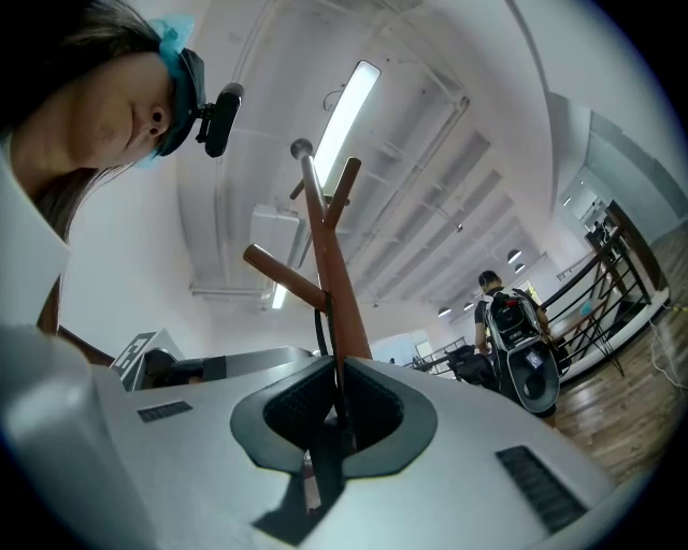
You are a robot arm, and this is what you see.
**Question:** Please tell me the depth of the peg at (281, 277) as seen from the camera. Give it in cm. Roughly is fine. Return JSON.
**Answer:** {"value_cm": 13}

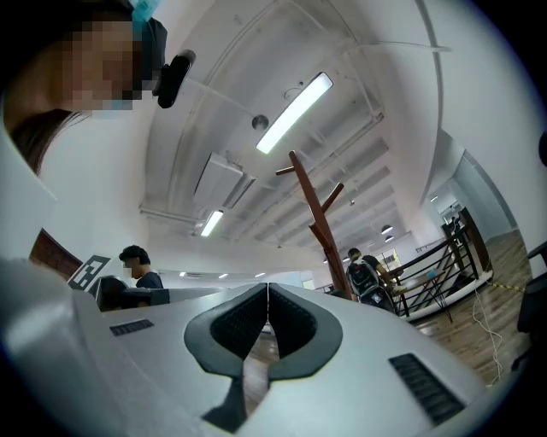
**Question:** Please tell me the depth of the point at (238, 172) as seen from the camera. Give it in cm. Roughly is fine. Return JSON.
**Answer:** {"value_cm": 171}

